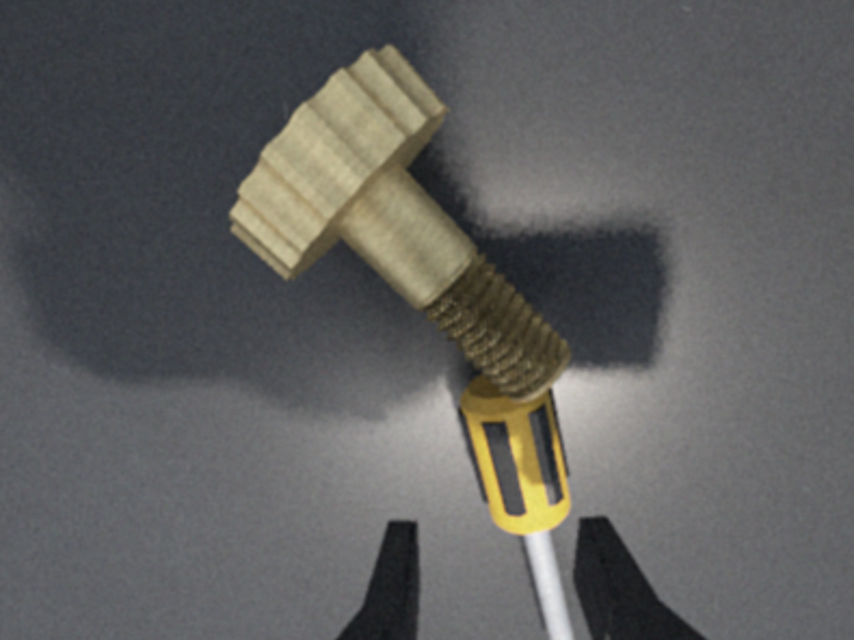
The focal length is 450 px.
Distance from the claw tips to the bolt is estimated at 72 mm.
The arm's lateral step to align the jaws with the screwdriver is 10 mm to the right.
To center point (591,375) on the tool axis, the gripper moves 33 mm to the right and 19 mm up.
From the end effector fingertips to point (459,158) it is 94 mm.
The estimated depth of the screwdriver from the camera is 119 mm.
